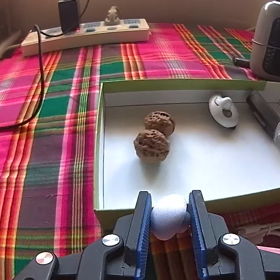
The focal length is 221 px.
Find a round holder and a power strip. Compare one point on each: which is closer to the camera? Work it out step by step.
Round holder: at (222, 109), depth ~ 22.8 cm
Power strip: at (86, 36), depth ~ 34.8 cm
Depths: 22.8 < 34.8
Answer: round holder
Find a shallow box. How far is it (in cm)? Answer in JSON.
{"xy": [240, 173], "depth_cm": 19.9}
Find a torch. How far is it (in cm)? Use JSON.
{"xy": [267, 120], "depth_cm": 22.5}
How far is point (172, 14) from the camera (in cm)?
51.3
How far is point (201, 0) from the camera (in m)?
0.493
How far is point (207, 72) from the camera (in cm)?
32.0
